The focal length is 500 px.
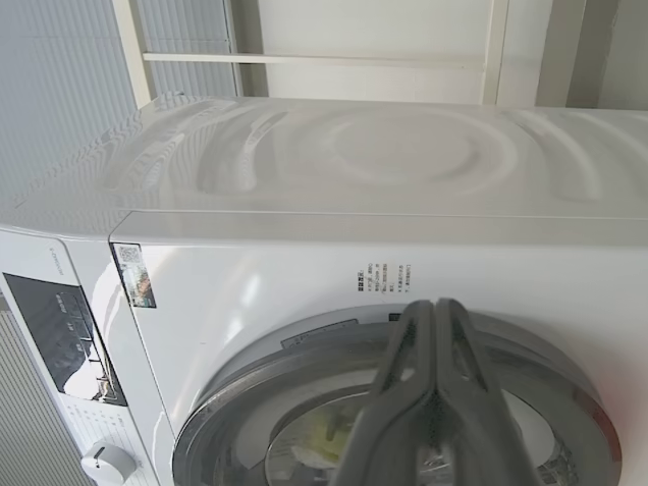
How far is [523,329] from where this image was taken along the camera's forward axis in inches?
16.56

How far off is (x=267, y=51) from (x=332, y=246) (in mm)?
857

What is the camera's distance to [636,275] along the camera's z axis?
1.239ft

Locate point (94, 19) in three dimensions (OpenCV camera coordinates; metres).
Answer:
(-0.488, -0.481, 1.162)

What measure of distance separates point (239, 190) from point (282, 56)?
73.0 centimetres

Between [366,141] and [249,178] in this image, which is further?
[366,141]

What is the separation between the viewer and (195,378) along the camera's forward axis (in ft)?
1.680

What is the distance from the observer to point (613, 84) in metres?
0.854

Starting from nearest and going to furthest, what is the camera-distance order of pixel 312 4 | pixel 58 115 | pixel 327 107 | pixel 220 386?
pixel 220 386
pixel 327 107
pixel 312 4
pixel 58 115

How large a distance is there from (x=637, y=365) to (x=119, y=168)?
1.802ft

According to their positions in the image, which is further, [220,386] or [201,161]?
[201,161]

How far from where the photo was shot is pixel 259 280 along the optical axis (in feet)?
1.430

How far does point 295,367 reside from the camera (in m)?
0.427

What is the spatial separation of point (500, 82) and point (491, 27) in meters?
0.143

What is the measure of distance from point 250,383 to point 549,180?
346 millimetres

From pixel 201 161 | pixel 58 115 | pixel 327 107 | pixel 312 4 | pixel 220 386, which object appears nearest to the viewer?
pixel 220 386

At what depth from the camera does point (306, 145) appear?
59.3 centimetres

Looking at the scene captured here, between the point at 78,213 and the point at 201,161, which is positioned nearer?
the point at 78,213

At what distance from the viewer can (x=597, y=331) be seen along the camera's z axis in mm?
411

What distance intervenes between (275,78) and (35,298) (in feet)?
2.655

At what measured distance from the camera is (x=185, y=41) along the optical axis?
1.156 meters

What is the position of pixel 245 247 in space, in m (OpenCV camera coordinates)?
(-0.061, 0.003, 0.425)

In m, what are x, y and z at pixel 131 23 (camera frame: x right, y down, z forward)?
(-0.363, -0.421, 1.028)
